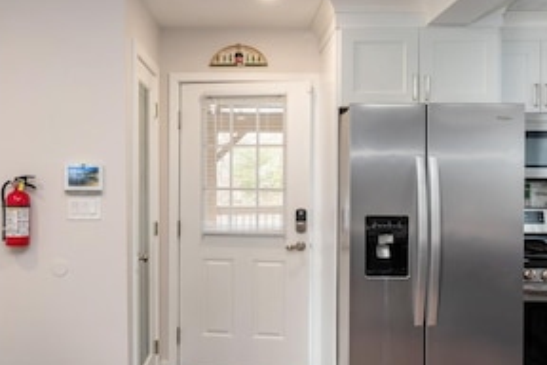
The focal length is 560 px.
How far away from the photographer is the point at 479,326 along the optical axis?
10.2 feet

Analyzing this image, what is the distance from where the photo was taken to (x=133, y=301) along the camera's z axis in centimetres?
300

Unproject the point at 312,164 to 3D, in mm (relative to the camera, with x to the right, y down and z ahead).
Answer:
(256, -125, 3945)

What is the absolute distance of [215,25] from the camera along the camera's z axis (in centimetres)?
386

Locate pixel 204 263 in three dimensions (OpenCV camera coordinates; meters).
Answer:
(-0.51, 0.58, 3.95)

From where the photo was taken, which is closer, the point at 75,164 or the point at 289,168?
the point at 75,164

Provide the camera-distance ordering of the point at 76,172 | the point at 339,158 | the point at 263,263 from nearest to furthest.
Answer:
the point at 76,172, the point at 339,158, the point at 263,263

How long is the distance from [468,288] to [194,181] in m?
1.90

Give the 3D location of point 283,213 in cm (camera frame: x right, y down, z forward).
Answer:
(6, 22, 394)

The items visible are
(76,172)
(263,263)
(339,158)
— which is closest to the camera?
(76,172)

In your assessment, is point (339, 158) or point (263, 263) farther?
point (263, 263)

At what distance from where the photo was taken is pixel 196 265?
3952mm

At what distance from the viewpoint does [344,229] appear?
10.3 feet

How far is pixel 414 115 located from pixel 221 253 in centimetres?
168

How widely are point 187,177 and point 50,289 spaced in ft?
4.58

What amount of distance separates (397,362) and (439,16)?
189 cm

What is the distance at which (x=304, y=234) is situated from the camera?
13.0ft

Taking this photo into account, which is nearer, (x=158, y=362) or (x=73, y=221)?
(x=73, y=221)

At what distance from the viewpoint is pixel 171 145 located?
392cm

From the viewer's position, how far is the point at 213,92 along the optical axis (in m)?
3.92

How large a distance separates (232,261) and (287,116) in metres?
1.09

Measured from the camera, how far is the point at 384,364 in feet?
10.1

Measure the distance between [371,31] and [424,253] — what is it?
4.25ft
